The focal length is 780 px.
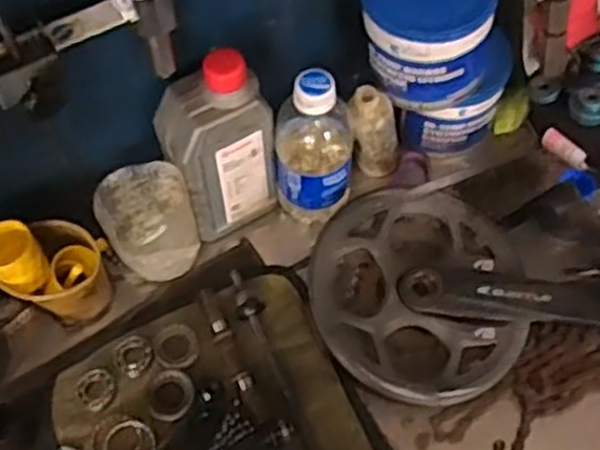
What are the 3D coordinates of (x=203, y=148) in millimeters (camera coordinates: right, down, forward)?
(-72, -57, 581)

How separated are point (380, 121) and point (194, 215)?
0.559 ft

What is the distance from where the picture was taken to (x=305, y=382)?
0.613 m

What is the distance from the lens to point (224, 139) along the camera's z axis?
23.05 inches

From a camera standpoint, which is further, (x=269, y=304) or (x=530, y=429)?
(x=269, y=304)

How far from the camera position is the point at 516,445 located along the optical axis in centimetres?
58.5

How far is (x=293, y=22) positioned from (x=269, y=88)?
2.36 inches

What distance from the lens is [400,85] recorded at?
2.053 feet

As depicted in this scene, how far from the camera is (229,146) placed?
604mm

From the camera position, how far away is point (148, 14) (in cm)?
51.0

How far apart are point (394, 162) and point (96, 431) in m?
0.342

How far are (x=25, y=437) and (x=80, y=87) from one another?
0.270 meters

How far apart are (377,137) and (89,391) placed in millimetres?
309

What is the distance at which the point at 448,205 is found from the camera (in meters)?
0.654

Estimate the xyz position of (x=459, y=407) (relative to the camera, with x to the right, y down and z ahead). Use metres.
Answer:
(0.124, 0.142, 0.610)

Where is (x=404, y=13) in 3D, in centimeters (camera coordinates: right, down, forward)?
(7.6, -15.6, 57.1)

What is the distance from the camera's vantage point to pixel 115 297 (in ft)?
2.185

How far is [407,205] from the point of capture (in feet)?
2.142

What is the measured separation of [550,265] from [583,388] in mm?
125
